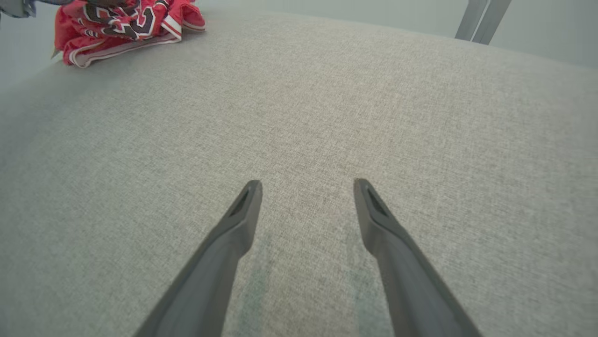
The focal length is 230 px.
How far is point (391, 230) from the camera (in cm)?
7.7
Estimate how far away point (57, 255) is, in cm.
15.2
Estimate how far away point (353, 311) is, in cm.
11.2
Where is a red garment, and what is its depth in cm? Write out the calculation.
Pixel: (100, 32)
Edges: (55, 33), (181, 33)
Size in the image = 181 - 55 = 126 px
Real size ≈ 16.4 cm
Distance = focal length × real size / size in the image = 230 × 16.4 / 126 = 29.9 cm
